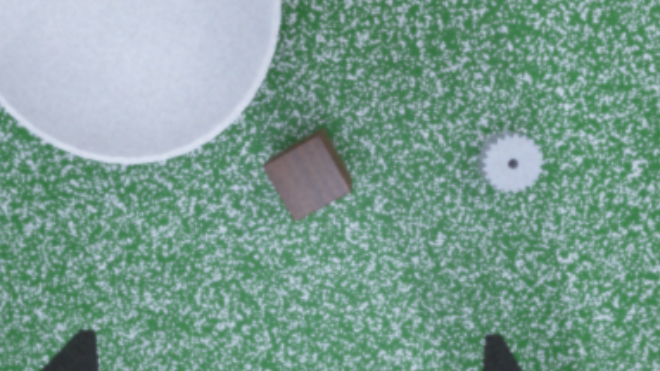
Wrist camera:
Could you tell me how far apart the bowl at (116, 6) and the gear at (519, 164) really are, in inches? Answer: 9.0 in
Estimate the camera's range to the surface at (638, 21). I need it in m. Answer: 0.288 m
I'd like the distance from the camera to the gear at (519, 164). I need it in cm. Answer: 28.9 cm
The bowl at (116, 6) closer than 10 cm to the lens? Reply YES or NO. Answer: NO
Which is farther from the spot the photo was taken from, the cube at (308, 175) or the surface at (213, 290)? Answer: the surface at (213, 290)
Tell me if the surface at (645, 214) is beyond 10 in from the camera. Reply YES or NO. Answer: YES
